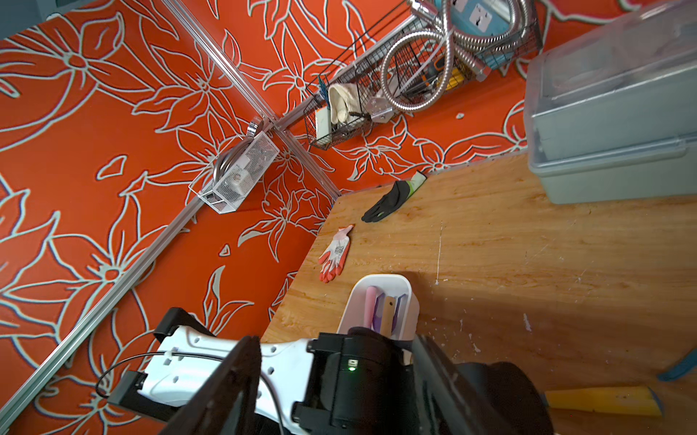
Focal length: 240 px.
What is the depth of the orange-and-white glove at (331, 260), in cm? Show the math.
Actual size ≈ 19.4 cm
Endpoints: (325, 282), (341, 228)
Size in pixels = √((341 − 325)² + (282 − 228)²) = 56 px
Distance from the camera = focal length × actual size ÷ size in pixels = 240 × 19.4 ÷ 56 = 83.1 cm
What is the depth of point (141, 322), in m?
0.649
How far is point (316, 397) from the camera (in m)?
0.211
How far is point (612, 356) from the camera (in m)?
0.319
